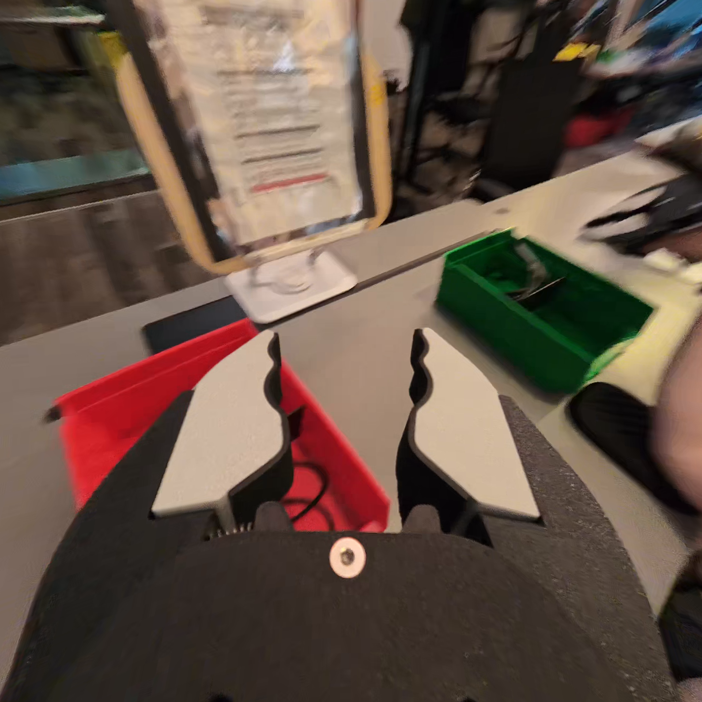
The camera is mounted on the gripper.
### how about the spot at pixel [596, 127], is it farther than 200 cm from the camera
Yep.

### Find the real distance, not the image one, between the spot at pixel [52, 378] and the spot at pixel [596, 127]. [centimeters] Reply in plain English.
distance from the spot at pixel [52, 378] to the spot at pixel [596, 127] is roughly 526.2 cm

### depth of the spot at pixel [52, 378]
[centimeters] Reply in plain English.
The range from the camera to the spot at pixel [52, 378] is 42.6 cm.

